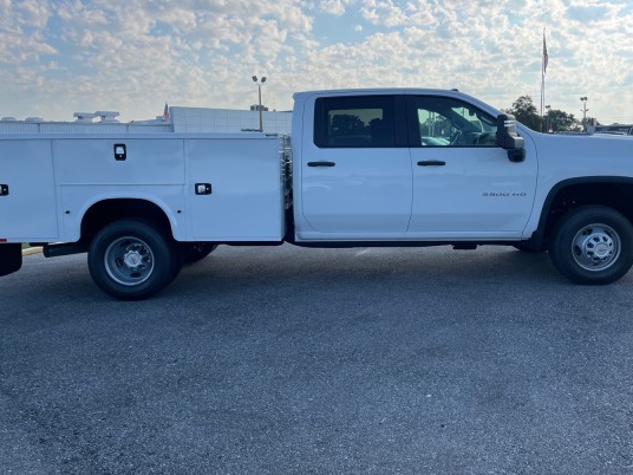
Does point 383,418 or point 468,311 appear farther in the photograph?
point 468,311

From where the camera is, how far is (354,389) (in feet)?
13.7

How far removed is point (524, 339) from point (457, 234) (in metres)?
1.83

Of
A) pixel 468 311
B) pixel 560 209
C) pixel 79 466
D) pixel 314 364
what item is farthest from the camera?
pixel 560 209

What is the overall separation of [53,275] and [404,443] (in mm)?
6103

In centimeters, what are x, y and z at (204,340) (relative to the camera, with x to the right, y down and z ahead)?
(-95, 88, 527)

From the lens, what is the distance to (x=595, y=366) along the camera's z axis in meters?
4.41

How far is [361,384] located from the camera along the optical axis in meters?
4.24

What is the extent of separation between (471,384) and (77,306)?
4.25 metres

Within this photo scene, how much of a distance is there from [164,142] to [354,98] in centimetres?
205

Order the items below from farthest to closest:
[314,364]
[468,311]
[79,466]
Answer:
[468,311] → [314,364] → [79,466]

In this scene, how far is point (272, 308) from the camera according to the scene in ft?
20.1

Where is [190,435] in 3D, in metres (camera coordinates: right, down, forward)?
(-0.73, 1.15, 3.61)

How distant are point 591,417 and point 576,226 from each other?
3.32 meters

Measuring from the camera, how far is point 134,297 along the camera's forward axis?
656 cm

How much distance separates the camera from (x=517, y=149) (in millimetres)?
6202

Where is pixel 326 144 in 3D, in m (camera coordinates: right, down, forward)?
(0.11, -0.99, 6.48)

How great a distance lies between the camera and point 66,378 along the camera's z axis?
4.51 metres

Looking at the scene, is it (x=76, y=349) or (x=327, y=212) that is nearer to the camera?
(x=76, y=349)

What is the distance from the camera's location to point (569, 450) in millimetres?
3297

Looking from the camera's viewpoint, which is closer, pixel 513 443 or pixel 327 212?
pixel 513 443

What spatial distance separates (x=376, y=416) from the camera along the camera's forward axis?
3.77 meters

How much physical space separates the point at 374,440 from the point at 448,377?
1030mm
